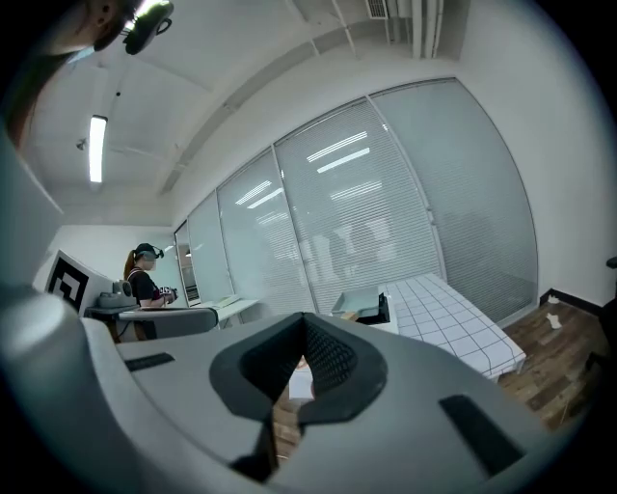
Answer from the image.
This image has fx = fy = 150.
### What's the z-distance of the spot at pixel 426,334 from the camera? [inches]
13.8 inches.

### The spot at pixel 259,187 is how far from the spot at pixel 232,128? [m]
1.186 meters.

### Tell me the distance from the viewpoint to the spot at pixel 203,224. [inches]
76.5 inches.

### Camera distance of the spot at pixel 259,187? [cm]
147.6 centimeters.

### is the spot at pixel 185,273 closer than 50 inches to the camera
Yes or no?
No.

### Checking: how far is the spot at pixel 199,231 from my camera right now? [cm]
201.6 centimeters.

